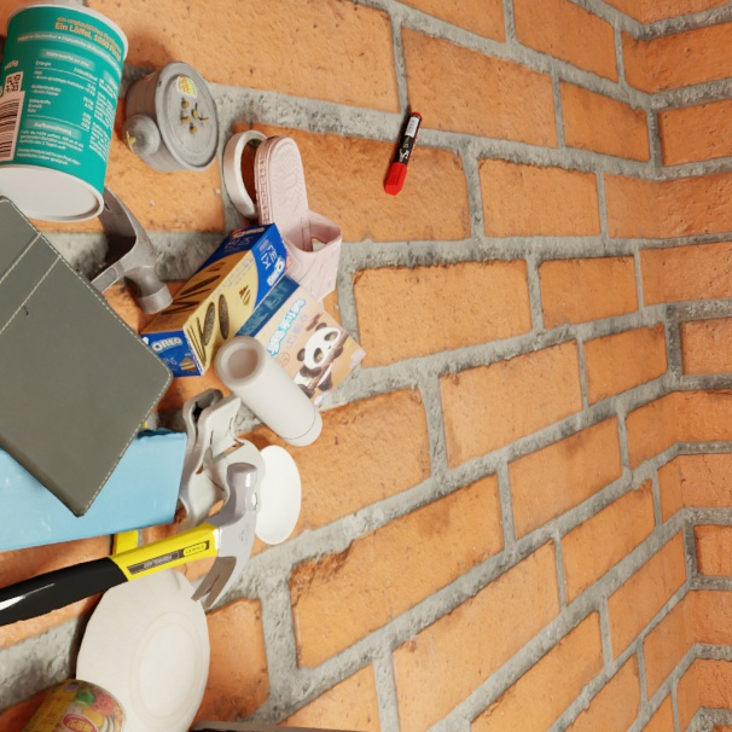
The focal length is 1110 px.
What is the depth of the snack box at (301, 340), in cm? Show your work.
Edge pixels: (261, 301), (346, 376)
Actual span across the view ~ 12.4 cm
Apparent span = sqrt((346 - 261)**2 + (376 - 301)**2) = 113 px
Distance from the camera = focal length * actual span / apparent span = 1110 * 12.4 / 113 = 121.8 cm
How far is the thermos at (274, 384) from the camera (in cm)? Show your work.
Edge pixels: (223, 344), (312, 442)
Actual span across the view ~ 13.7 cm
Apparent span = sqrt((312 - 223)**2 + (442 - 344)**2) = 132 px
Distance from the camera = focal length * actual span / apparent span = 1110 * 13.7 / 132 = 115.2 cm
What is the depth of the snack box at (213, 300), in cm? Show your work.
Edge pixels: (279, 233), (162, 360)
Actual span across the view ~ 17.4 cm
Apparent span = sqrt((279 - 162)**2 + (360 - 233)**2) = 173 px
Distance from the camera = focal length * actual span / apparent span = 1110 * 17.4 / 173 = 111.6 cm
